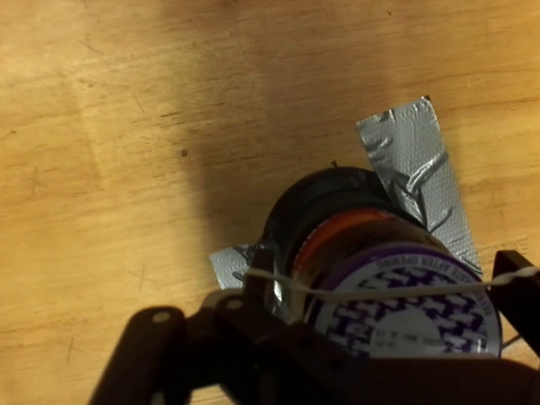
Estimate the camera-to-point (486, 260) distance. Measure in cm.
26.0 cm

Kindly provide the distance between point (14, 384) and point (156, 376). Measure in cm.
25.8 cm

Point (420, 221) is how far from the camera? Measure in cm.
25.5 cm

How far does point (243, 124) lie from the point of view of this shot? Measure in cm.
25.0 cm

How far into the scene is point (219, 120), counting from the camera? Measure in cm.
25.0 cm

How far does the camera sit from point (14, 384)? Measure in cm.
28.6 cm

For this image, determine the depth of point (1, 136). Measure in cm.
25.6 cm

